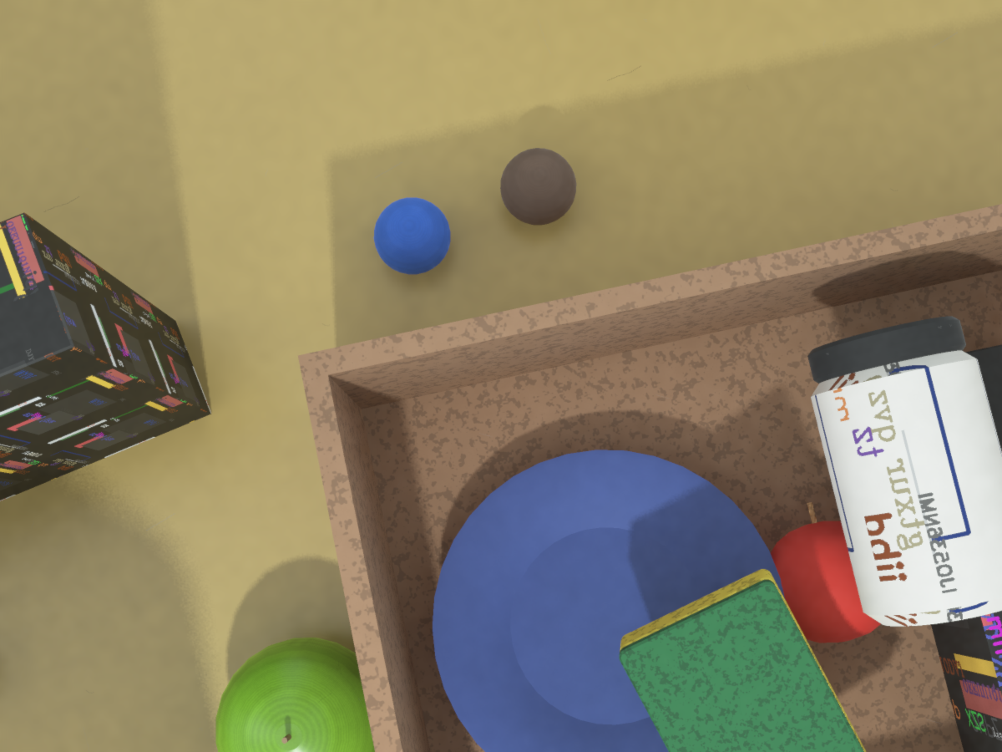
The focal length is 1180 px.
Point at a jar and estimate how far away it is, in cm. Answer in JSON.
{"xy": [913, 470], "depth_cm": 48.0}
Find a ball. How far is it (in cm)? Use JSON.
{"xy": [538, 186], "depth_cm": 59.9}
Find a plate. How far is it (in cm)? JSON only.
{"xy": [577, 596], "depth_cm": 57.5}
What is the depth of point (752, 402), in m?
0.618
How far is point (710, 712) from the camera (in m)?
0.502
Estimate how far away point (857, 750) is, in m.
0.495
